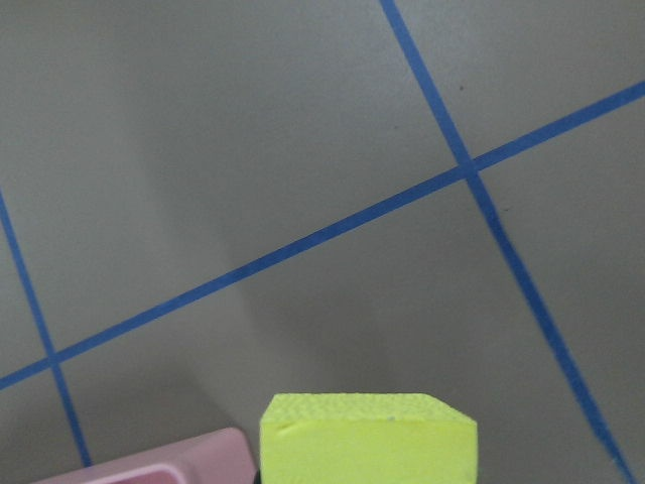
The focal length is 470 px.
pixel of the yellow block:
(x=367, y=439)
measured distance the spot at (x=169, y=132) to the spot at (x=200, y=103):
37 mm
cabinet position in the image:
can't see any cabinet
the spot at (x=283, y=76) depth from viewpoint:
379 mm
